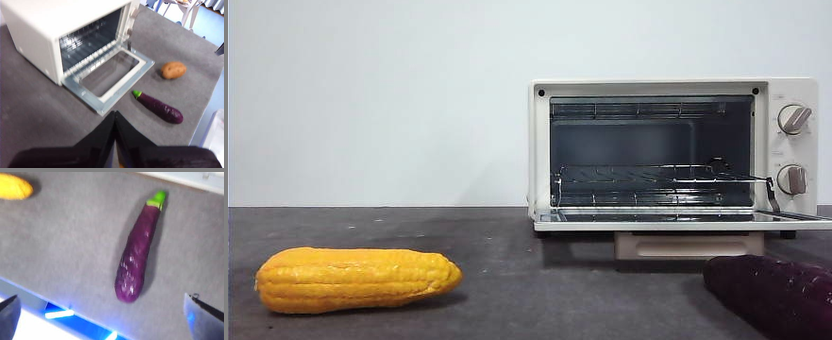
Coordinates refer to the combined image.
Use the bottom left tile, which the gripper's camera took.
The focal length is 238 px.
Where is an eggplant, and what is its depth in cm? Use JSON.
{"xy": [139, 251], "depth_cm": 32.9}
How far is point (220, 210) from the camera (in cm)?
33.8
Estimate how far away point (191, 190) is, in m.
0.351
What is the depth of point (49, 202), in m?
0.413
